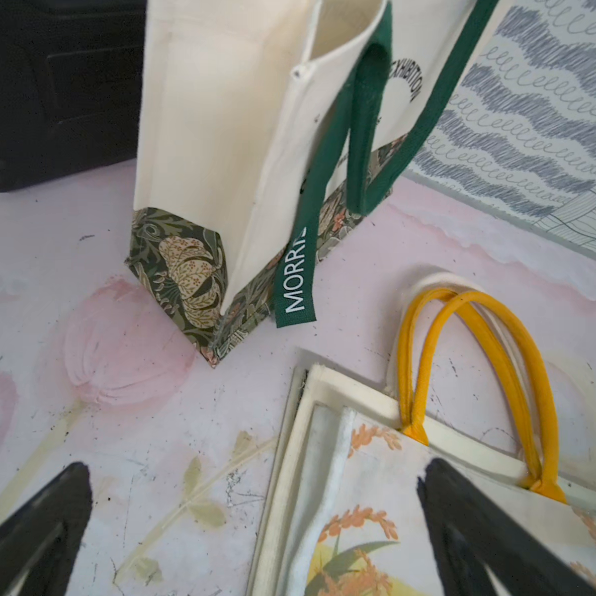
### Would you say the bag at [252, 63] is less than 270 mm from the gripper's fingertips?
yes

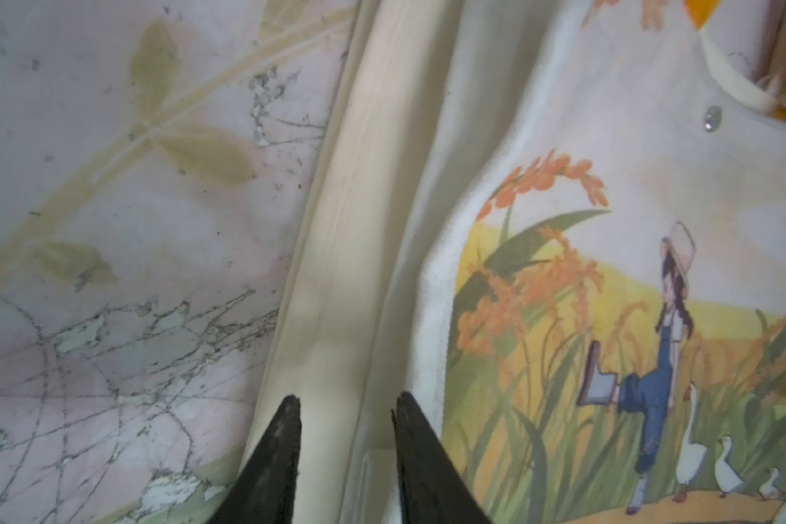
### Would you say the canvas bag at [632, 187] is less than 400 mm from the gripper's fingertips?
yes

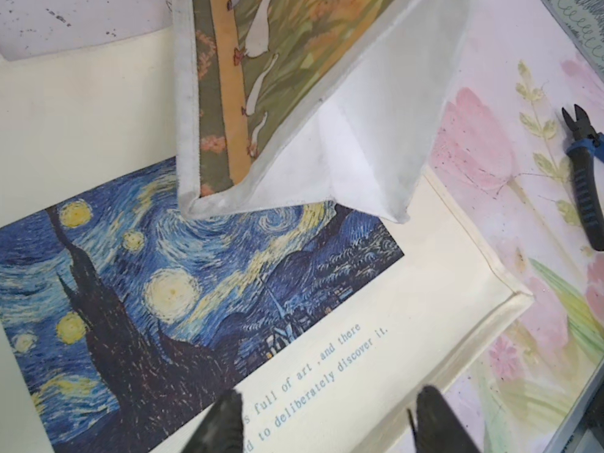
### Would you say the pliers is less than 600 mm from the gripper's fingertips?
yes

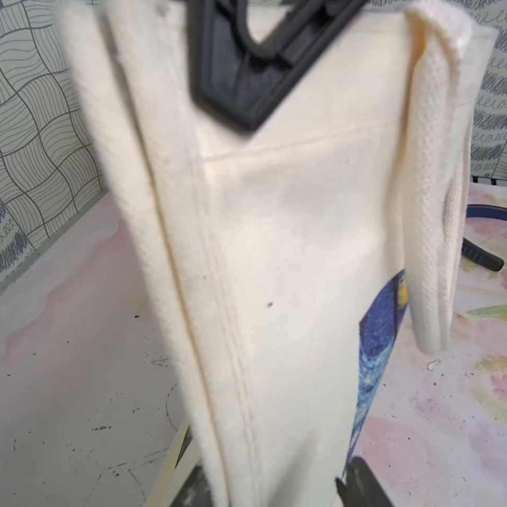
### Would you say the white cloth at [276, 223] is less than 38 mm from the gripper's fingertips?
no

